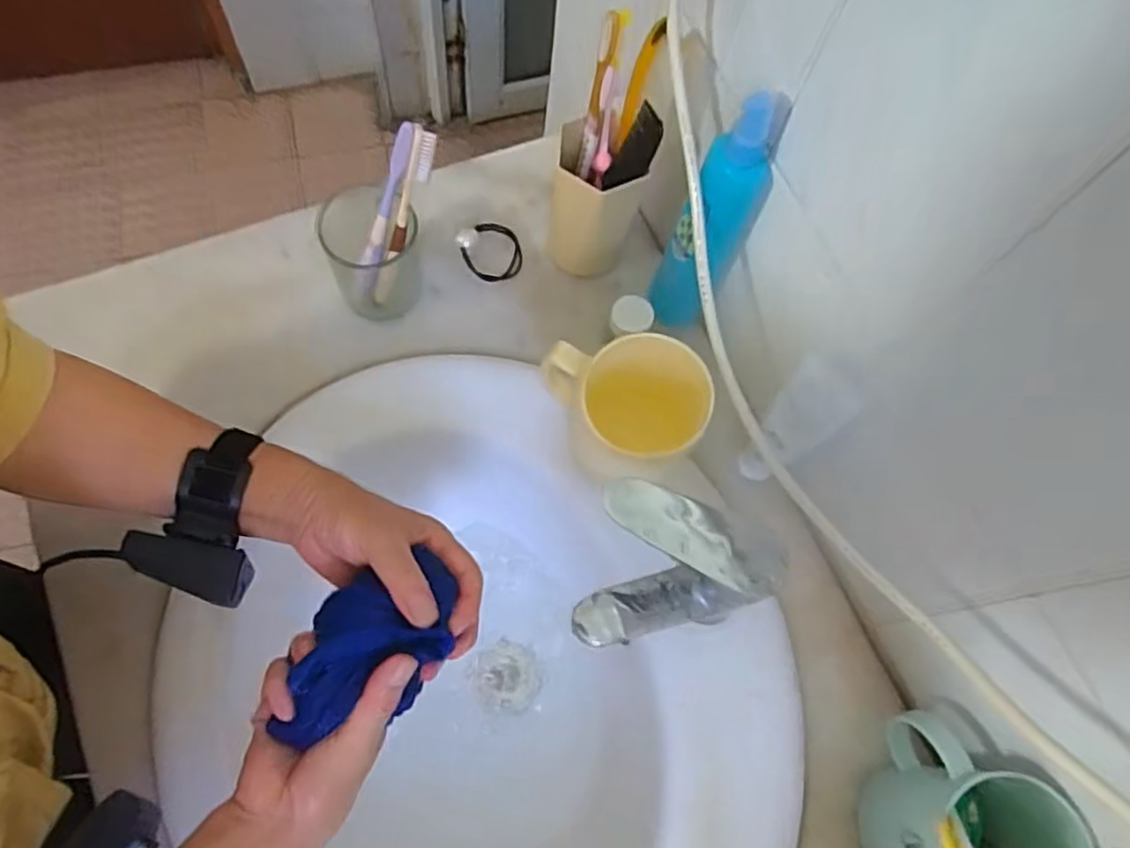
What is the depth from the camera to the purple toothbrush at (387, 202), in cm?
52.8
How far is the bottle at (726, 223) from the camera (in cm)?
48.5
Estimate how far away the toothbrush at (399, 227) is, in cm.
52.4
